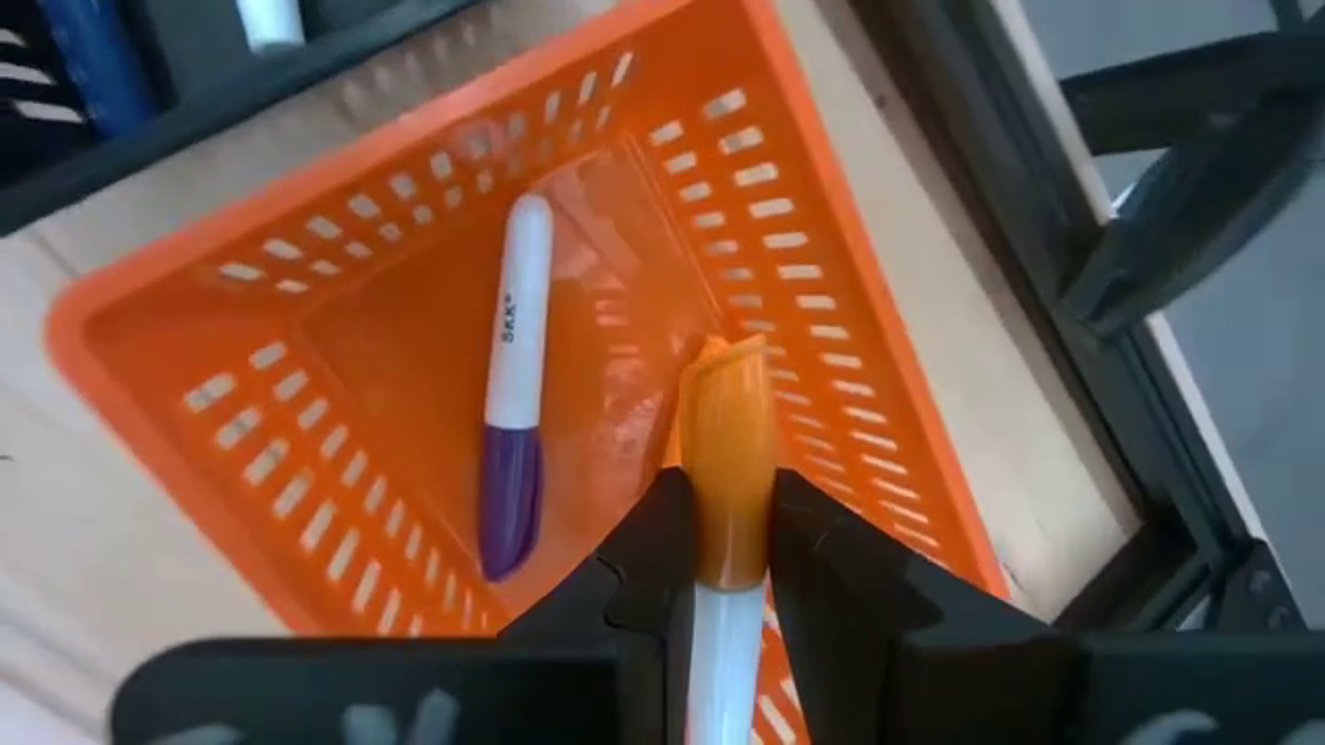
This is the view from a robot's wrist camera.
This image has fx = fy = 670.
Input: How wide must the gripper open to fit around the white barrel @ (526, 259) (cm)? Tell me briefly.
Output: Maybe 1.1 cm.
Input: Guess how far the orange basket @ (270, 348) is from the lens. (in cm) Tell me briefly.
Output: 13.1 cm, roughly.
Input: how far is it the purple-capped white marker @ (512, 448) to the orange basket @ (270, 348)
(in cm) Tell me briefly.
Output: It's about 5.2 cm.
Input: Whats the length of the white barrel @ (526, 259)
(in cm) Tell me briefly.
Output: Roughly 5.2 cm.
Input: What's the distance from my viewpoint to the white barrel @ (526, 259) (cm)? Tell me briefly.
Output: 14.8 cm or so.
